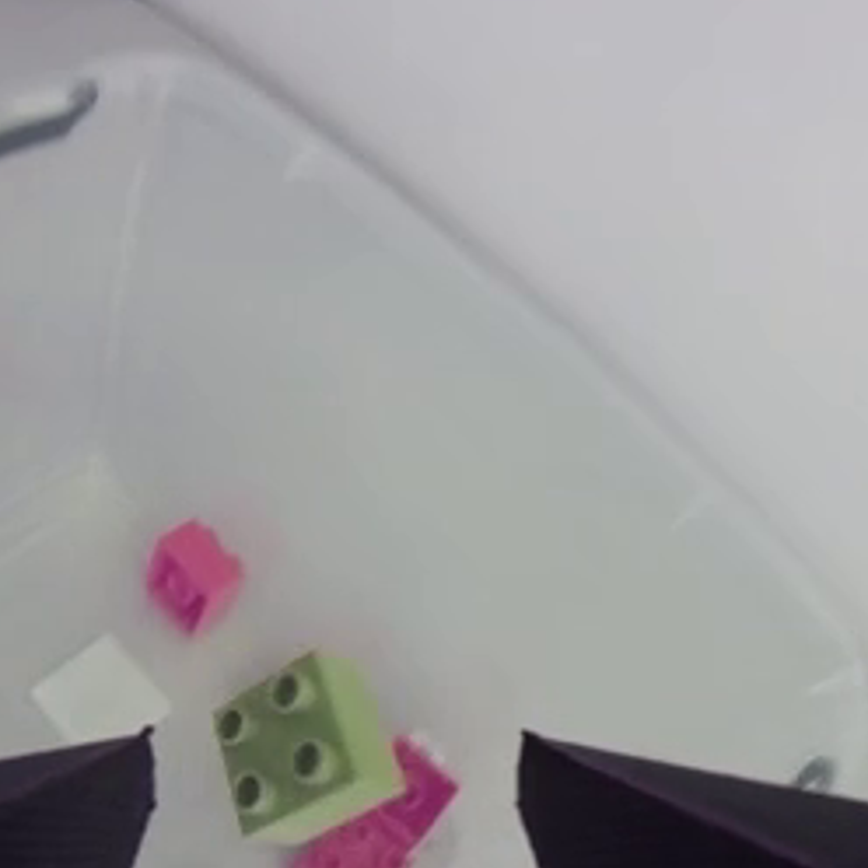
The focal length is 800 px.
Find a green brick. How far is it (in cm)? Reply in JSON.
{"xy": [313, 768], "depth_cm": 24.7}
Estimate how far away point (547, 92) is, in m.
0.418
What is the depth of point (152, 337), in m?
0.396
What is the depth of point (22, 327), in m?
0.375
